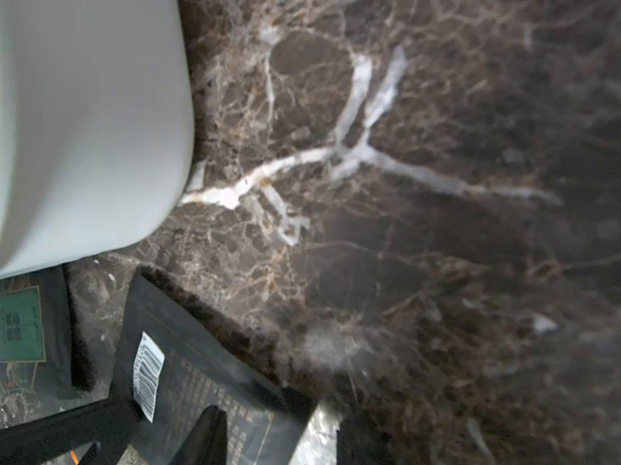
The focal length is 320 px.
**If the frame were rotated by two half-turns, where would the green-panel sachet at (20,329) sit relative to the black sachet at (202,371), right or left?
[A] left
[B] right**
[A]

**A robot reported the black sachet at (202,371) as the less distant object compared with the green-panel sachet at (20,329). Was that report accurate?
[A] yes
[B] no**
[A]

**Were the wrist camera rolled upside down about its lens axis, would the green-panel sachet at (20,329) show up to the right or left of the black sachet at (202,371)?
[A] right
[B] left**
[A]

